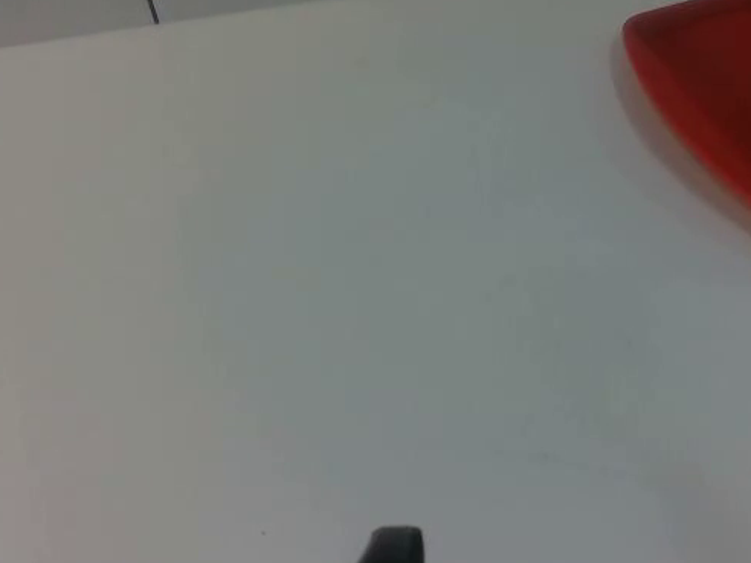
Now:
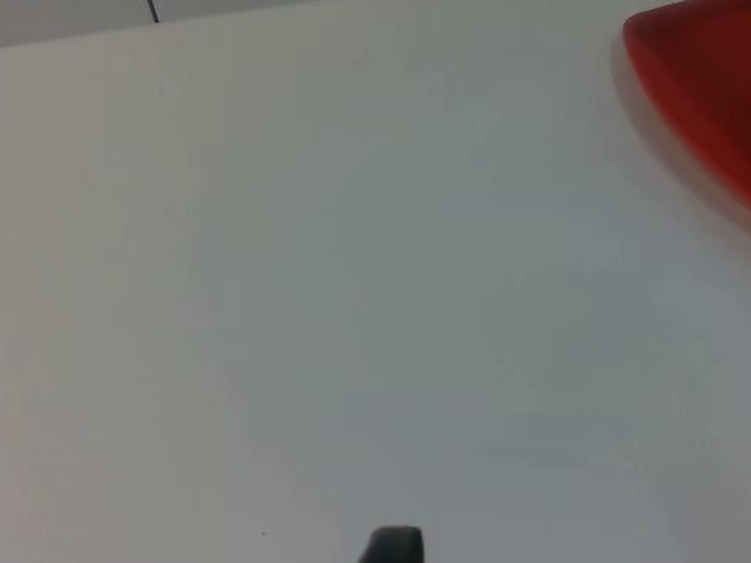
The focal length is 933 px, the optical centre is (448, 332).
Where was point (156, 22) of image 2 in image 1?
[155, 22]
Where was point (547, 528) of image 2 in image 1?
[548, 529]
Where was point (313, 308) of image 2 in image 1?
[314, 309]
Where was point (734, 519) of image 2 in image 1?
[736, 520]
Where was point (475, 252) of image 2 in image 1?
[476, 253]
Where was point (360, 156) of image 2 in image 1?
[361, 156]
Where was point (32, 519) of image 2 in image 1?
[32, 520]
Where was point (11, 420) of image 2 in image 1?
[11, 421]
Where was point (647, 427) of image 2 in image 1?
[648, 429]
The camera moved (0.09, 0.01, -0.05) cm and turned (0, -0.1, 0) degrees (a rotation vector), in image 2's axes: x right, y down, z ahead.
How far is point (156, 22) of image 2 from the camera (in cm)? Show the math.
In image 1: (155, 22)
Lens distortion: small
Without the rotation = (155, 22) rotated by (0, 0.1, 0) degrees = (157, 22)
Shift in x = 157 - 156 = 1 px, too small to triangulate
Depth ≈ 71.9 cm
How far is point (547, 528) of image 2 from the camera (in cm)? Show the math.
In image 1: (548, 529)
Lens distortion: small
Without the rotation = (548, 529) rotated by (0, 0.1, 0) degrees = (550, 529)
Shift in x = 550 - 547 = 3 px, too small to triangulate
Depth ≈ 42.7 cm
